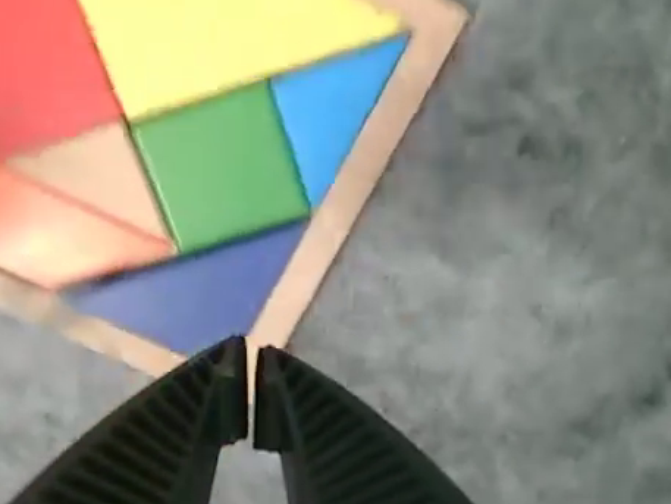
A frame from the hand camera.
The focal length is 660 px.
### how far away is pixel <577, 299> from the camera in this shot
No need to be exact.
7 inches

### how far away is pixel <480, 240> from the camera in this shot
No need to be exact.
7 inches

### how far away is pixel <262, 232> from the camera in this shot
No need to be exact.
7 inches

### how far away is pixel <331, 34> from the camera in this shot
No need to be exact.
6 inches

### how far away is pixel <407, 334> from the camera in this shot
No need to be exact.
8 inches

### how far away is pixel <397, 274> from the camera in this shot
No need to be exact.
7 inches

